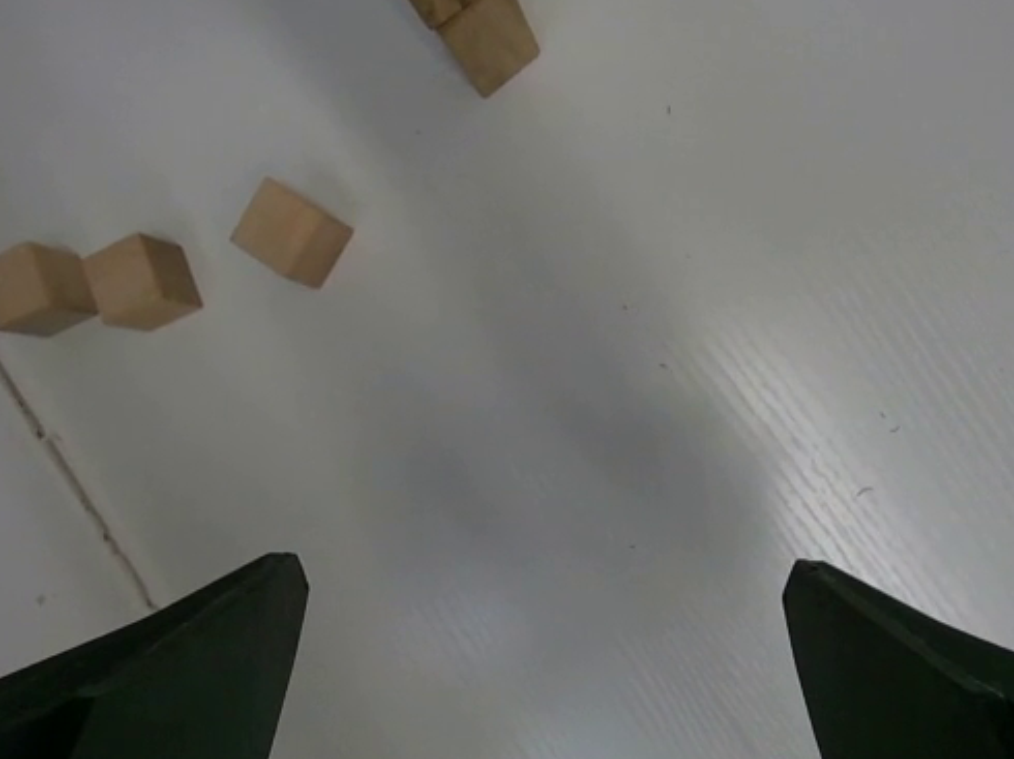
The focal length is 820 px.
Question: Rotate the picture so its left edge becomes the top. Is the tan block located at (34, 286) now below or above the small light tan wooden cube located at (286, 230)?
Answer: Above.

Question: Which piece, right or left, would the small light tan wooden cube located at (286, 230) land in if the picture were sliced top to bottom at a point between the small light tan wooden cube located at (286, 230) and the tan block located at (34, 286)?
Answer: Right.

